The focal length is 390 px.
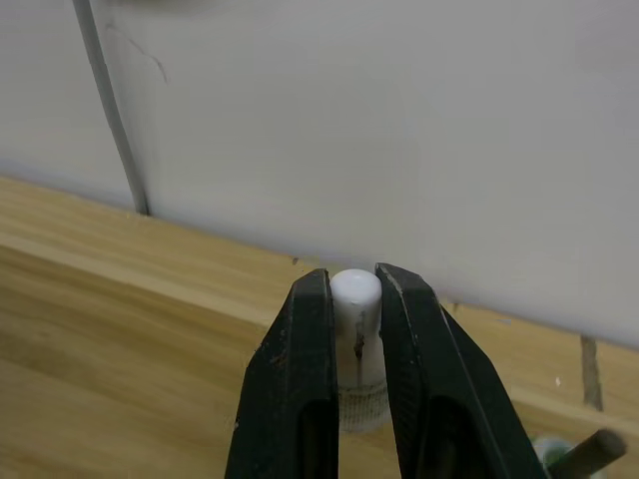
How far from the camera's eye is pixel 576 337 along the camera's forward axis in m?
0.211

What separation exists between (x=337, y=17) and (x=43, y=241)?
0.641 feet

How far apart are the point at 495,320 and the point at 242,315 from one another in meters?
0.137

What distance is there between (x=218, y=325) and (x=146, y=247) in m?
0.071

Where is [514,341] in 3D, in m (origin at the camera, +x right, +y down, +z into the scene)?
(0.102, 0.054, 0.204)

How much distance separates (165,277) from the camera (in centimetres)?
20.6

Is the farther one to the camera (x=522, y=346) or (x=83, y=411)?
(x=522, y=346)

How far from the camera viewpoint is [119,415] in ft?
0.493

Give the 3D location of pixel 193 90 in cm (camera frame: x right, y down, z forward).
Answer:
(-6.4, -7.4, 19.2)

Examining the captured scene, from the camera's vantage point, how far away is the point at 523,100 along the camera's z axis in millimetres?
152

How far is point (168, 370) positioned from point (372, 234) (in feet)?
0.401

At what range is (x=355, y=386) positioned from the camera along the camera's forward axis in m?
0.095

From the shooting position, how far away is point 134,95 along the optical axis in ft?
0.667

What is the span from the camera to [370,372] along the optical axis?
9.5 centimetres

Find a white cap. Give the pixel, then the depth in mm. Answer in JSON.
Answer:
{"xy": [356, 300], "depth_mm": 90}

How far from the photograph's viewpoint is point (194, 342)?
17.8cm

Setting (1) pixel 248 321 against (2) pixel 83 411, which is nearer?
(2) pixel 83 411

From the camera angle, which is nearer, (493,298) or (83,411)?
(83,411)
